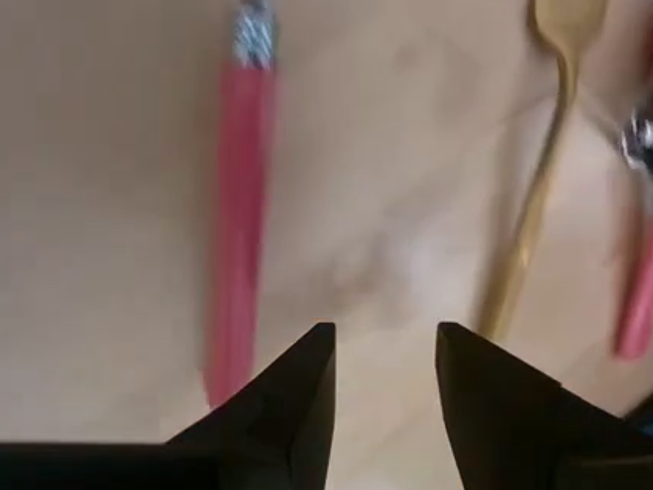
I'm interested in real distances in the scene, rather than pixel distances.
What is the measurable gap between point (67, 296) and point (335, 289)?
0.237ft

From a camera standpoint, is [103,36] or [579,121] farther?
[579,121]

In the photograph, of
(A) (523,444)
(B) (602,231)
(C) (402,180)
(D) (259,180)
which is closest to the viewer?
(A) (523,444)

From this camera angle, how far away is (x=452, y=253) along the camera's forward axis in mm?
166

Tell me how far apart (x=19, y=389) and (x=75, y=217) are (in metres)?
0.050

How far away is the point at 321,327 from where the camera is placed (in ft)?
0.327

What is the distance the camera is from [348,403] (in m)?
0.182

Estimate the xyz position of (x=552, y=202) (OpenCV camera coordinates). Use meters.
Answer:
(0.080, -0.015, 0.174)

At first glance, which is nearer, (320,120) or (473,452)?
(473,452)

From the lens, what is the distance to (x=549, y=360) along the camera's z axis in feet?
0.741

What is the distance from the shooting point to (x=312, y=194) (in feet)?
0.437

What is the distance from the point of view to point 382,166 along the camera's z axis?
138 mm

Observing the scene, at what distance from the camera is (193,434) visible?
6.0 centimetres

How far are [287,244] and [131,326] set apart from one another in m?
0.046

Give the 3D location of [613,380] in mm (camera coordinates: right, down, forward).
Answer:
(156, 74, 266)

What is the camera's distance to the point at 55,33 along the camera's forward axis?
9.4cm

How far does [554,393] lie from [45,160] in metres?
0.104
